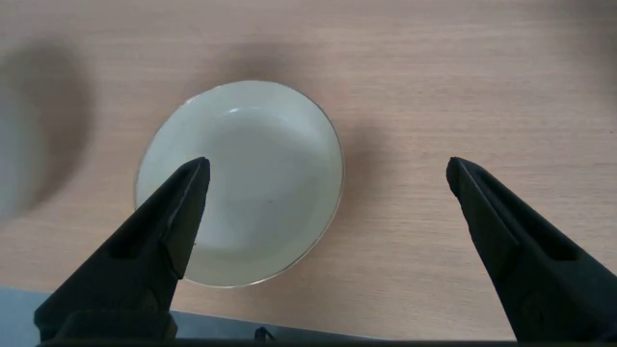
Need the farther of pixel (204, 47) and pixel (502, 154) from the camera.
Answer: Farther: pixel (204, 47)
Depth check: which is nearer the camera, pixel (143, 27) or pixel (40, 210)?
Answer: I'd say pixel (40, 210).
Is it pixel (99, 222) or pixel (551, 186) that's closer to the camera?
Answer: It looks like pixel (551, 186) is nearer.
